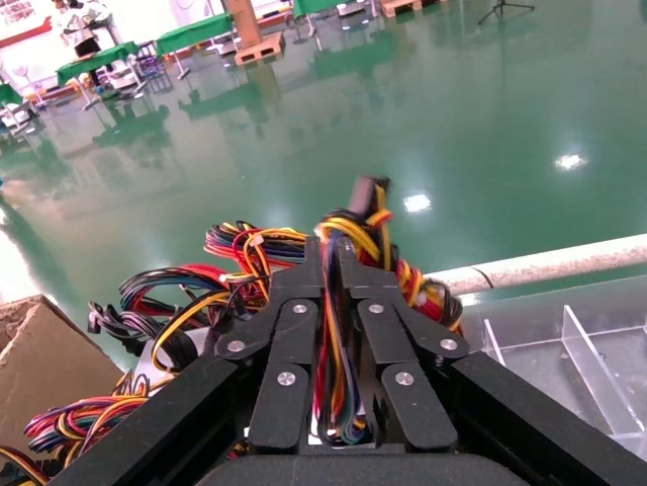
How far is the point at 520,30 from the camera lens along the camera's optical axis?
12.879 ft

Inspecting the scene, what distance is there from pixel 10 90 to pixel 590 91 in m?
7.131

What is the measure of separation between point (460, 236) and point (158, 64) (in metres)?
6.257

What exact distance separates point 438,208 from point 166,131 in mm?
3118

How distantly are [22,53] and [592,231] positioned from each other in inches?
294.53

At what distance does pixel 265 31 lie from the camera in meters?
6.841

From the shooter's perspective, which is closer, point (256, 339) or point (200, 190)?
point (256, 339)

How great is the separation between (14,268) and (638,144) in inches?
142.82

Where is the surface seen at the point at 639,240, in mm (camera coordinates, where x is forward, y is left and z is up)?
(419, -290, 2)

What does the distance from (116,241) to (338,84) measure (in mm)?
2405

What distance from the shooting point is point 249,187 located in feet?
9.274

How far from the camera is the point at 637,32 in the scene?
3240mm

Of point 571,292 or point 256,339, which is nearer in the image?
point 256,339

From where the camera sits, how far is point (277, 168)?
115.58 inches

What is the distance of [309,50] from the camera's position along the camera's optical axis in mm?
5316

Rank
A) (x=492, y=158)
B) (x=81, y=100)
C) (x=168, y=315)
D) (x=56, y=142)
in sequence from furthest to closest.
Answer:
1. (x=81, y=100)
2. (x=56, y=142)
3. (x=492, y=158)
4. (x=168, y=315)

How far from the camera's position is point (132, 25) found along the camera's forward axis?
631.5 cm

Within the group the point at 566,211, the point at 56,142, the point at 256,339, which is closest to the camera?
the point at 256,339

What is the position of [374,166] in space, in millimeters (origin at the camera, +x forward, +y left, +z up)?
(2627, -296, 449)

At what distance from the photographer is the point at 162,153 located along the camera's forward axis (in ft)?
12.340

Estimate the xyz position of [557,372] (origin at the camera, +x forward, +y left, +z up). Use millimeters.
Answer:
(413, -214, -118)

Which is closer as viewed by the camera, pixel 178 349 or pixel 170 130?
pixel 178 349

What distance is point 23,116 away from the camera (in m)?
6.251
